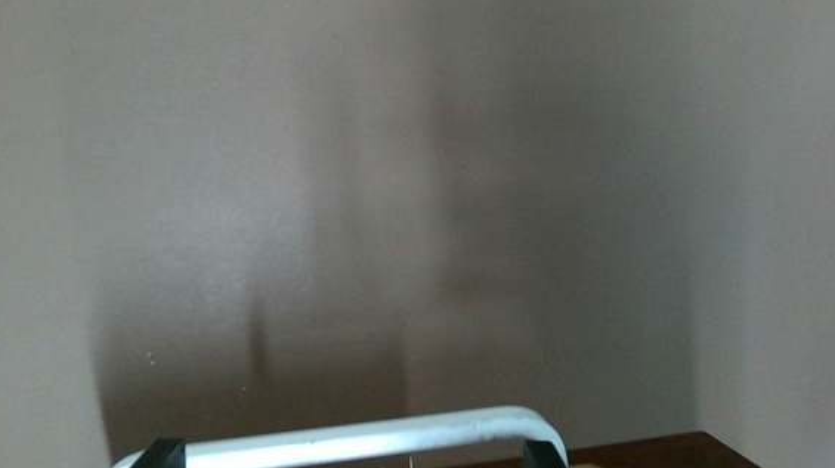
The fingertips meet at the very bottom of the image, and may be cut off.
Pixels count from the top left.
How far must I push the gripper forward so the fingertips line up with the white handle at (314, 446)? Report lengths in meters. 0.033 m
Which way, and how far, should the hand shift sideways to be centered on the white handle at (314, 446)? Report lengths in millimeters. left by 17 mm
